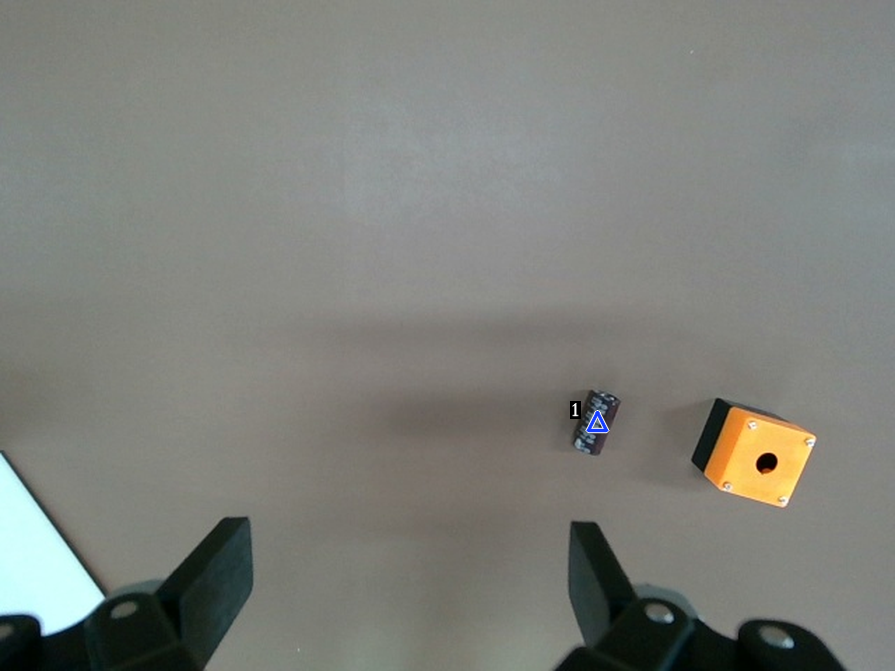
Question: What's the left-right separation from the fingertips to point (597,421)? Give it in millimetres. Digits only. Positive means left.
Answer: -162

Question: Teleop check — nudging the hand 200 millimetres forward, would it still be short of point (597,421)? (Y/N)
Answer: Y.

